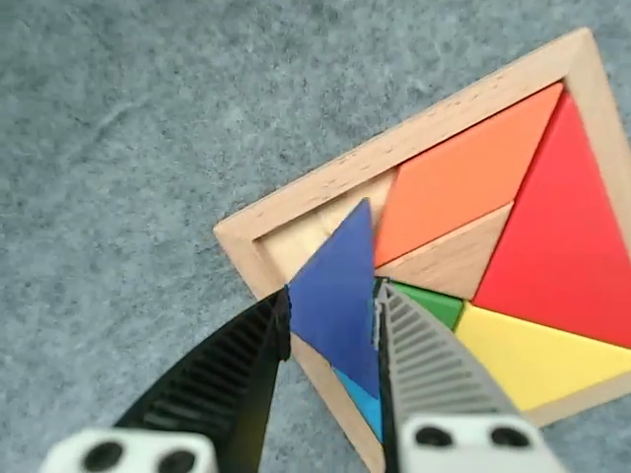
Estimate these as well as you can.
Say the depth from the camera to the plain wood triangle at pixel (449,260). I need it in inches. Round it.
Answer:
5 in
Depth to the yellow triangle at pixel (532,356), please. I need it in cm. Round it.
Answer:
15 cm
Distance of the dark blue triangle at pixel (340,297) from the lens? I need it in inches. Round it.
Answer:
5 in
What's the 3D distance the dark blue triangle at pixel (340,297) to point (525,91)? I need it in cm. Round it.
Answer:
8 cm
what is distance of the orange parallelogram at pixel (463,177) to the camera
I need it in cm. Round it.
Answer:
13 cm
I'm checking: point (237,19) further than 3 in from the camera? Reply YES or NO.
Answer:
YES
